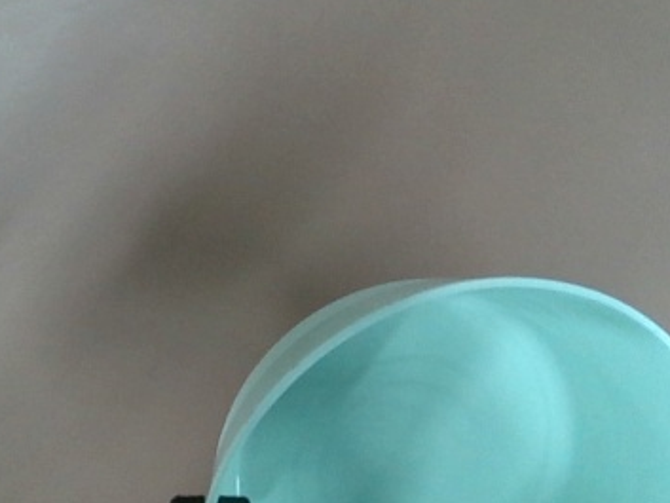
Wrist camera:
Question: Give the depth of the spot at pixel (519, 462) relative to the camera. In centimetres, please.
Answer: 21.1

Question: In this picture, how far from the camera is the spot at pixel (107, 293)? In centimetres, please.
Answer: 28.4

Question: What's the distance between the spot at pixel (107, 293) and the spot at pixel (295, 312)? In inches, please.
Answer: 3.1

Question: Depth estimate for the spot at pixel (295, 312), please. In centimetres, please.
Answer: 31.0

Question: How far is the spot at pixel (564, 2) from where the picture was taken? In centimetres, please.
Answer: 30.4

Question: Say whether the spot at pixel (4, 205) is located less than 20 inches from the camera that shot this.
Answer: Yes

